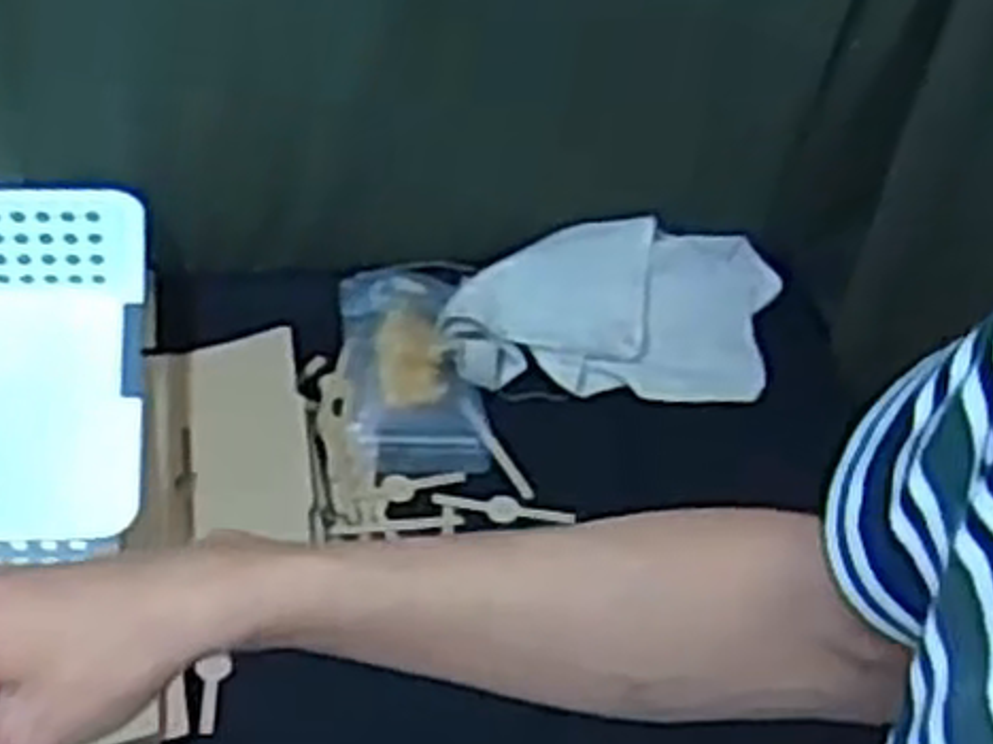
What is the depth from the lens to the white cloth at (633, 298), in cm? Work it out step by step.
Edges: (441, 318), (756, 337)
Real size across the line of sight ≈ 20.8 cm
Size in pixels = √((756 - 441)² + (337 - 318)²) = 316 px
Focal length ≈ 1470 px
Distance from the camera = focal length × real size / size in pixels = 1470 × 20.8 / 316 = 96.8 cm
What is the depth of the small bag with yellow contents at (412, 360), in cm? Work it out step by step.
Edges: (397, 267), (424, 476)
Real size across the line of sight ≈ 13.6 cm
Size in pixels = √((424 - 397)² + (476 - 267)²) = 211 px
Distance from the camera = focal length × real size / size in pixels = 1470 × 13.6 / 211 = 94.7 cm
